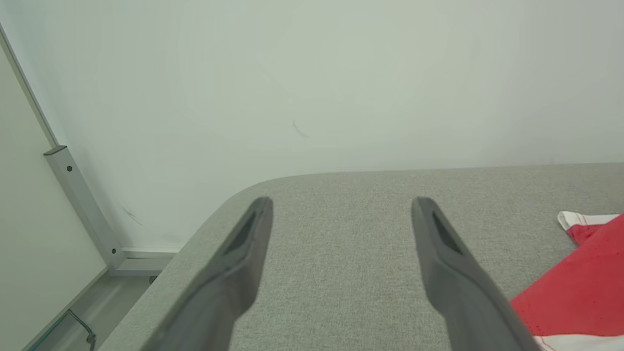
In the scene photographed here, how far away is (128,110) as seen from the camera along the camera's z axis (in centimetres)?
68.2

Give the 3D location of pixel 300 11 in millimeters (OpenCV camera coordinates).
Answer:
(-18, -252, 534)

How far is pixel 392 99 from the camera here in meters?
0.562

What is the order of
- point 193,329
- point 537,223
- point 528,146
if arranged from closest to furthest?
point 193,329
point 537,223
point 528,146

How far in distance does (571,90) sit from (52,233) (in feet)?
3.126

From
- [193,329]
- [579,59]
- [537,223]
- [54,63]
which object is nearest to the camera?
[193,329]

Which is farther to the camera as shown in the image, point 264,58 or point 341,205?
point 264,58

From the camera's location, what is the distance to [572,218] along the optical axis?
27.8 centimetres

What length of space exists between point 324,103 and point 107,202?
21.88 inches

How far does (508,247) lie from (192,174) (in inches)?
23.70

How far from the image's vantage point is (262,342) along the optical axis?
25.0cm

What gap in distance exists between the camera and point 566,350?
16.7 cm

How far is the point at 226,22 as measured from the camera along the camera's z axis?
567 mm

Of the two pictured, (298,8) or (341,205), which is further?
(298,8)

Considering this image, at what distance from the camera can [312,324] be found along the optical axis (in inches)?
9.96

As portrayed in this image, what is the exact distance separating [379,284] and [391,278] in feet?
0.036

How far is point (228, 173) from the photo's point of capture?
0.698m

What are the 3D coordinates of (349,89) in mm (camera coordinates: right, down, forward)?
(63, -142, 571)

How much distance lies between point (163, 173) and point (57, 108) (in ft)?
0.779

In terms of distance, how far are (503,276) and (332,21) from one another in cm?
43.4

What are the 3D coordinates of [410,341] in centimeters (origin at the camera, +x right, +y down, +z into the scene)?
(6.5, 10.8, 22.3)

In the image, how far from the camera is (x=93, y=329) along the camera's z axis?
0.762 m

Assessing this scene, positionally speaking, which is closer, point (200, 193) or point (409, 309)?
point (409, 309)
